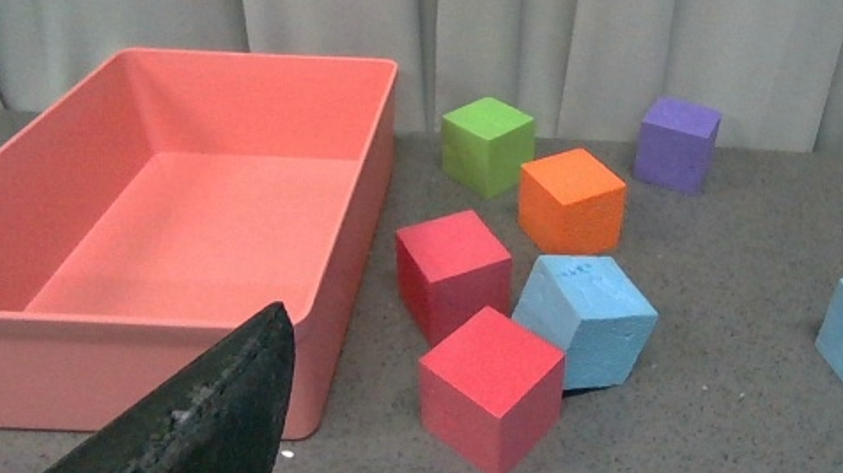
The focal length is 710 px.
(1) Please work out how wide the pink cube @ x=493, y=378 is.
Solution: 8.2 centimeters
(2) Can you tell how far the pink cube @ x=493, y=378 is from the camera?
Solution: 38.0 centimeters
